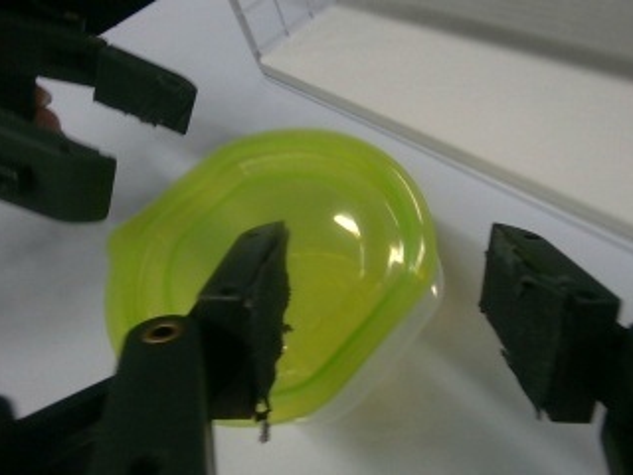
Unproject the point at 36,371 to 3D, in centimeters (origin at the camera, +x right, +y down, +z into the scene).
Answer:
(-13.3, 6.4, 21.3)

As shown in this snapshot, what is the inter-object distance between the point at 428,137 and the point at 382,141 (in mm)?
31

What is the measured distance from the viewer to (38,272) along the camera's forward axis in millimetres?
253

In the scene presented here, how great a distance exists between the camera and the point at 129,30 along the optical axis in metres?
0.413

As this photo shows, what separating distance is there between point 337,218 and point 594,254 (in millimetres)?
111

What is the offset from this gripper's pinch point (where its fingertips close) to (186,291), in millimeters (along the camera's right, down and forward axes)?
(-60, 12, 37)

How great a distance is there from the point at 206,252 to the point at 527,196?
0.466ft

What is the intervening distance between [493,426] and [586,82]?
17.1 centimetres

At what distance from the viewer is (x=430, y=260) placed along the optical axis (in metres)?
0.122

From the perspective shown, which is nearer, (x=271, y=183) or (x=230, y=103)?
(x=271, y=183)

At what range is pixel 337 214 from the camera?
14.8 centimetres

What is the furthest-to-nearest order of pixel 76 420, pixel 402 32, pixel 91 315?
pixel 402 32
pixel 91 315
pixel 76 420

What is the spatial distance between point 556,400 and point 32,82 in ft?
0.709

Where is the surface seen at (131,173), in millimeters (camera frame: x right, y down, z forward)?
(-118, -41, 283)

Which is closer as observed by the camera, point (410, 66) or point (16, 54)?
point (16, 54)

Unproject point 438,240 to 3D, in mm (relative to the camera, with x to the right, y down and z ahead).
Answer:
(56, 1, 194)

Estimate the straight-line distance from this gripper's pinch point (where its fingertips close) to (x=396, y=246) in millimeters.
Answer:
20

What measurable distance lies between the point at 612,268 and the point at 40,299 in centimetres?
27.7

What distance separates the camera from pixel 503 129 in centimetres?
20.3

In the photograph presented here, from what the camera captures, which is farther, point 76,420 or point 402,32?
point 402,32

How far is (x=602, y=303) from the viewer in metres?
0.066

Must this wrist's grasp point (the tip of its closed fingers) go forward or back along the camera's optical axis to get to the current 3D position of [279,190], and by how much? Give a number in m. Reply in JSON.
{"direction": "forward", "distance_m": 0.048}

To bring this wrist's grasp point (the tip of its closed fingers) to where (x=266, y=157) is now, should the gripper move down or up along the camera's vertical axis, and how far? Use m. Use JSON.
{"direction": "up", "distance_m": 0.037}

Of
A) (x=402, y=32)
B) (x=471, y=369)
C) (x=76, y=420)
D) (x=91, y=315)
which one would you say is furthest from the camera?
(x=402, y=32)

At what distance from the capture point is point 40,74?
180 millimetres

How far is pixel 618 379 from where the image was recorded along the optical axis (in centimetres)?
6.6

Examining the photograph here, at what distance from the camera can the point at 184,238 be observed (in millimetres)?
158
